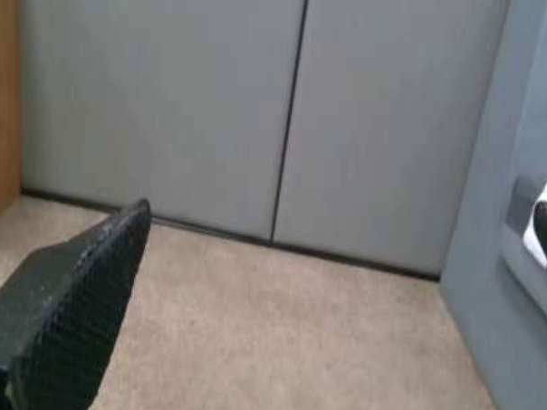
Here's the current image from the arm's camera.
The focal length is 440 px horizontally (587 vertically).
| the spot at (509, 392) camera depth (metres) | 0.687 |
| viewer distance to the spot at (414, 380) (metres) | 0.755 |
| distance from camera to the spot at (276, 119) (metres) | 0.948 |
